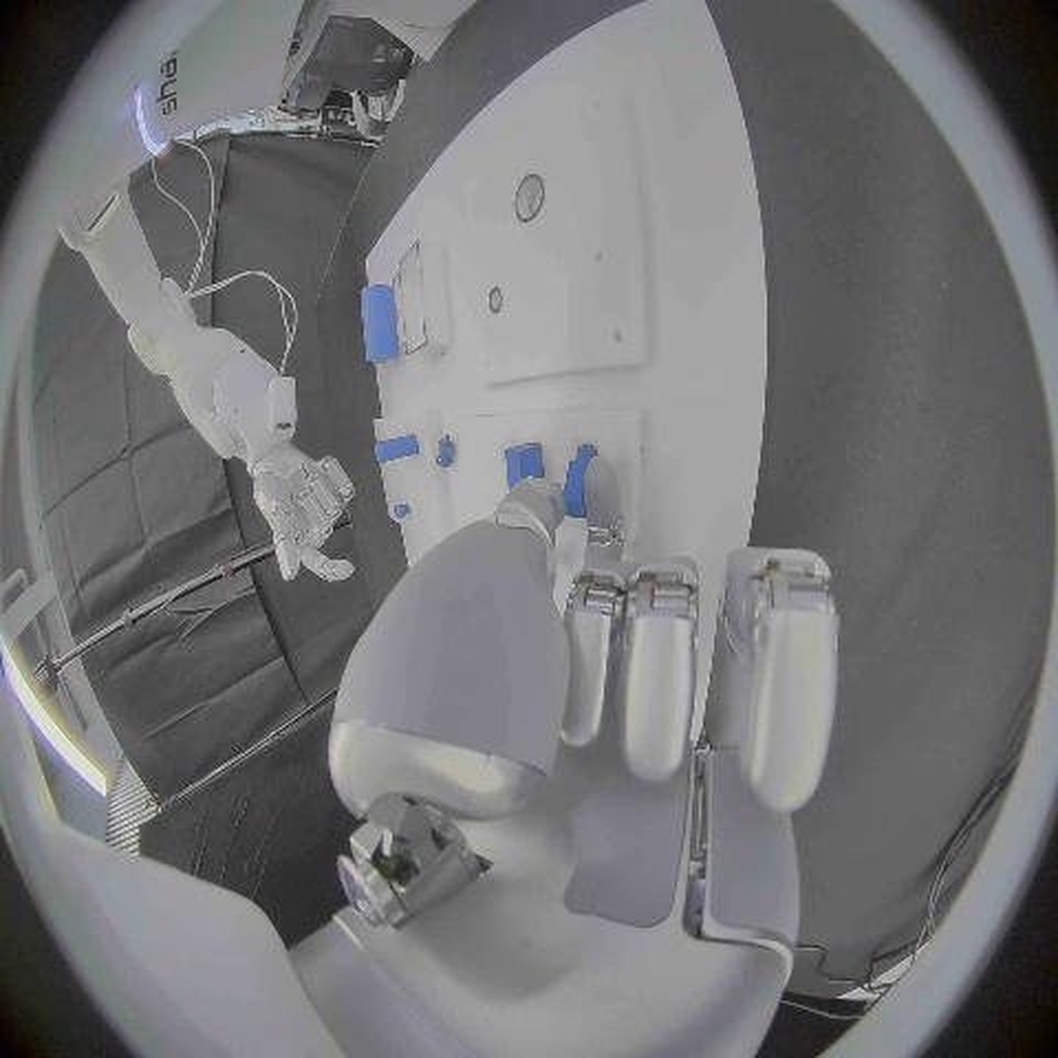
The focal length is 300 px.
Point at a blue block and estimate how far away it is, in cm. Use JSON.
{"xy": [375, 303], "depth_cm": 23.3}
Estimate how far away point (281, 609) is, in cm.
85.2
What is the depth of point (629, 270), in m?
0.10
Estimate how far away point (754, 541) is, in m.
0.11
